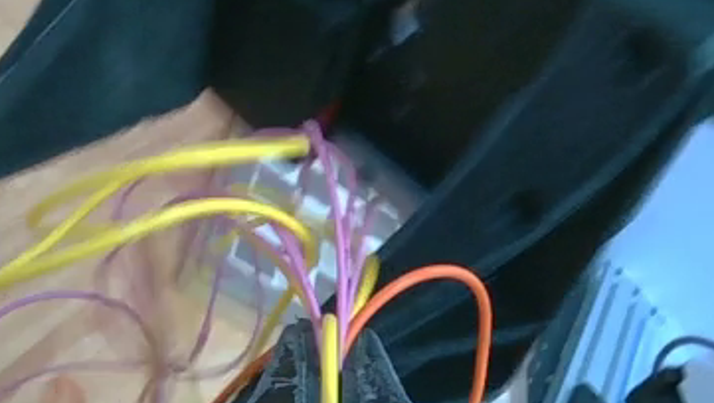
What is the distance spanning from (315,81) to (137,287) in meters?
0.338

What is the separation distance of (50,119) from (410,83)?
0.281ft

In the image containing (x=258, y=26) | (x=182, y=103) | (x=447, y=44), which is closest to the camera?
(x=447, y=44)

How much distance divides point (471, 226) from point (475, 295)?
13 millimetres

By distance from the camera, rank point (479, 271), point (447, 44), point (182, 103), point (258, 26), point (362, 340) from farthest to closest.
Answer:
1. point (182, 103)
2. point (258, 26)
3. point (447, 44)
4. point (479, 271)
5. point (362, 340)

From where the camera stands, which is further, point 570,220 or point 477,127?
point 477,127

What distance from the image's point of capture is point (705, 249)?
2.929ft

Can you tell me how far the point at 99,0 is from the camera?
0.193 meters

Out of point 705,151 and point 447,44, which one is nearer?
point 447,44

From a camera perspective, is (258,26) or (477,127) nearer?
(477,127)

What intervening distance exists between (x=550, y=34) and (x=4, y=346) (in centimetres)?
36.7

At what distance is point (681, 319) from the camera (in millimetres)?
936

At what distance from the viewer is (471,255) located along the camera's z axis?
0.502ft

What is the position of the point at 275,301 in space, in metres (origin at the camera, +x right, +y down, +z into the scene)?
(-0.053, 0.065, 0.551)

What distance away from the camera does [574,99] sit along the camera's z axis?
144 mm

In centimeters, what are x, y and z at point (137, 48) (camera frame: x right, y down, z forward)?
(-5.4, -3.7, 21.1)

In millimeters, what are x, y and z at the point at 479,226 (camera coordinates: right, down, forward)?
(22, 5, 152)

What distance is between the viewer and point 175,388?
492mm

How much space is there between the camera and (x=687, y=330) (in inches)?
36.95

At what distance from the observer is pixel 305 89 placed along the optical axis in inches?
8.36

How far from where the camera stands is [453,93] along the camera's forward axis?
192 mm

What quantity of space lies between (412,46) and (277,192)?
0.405 meters
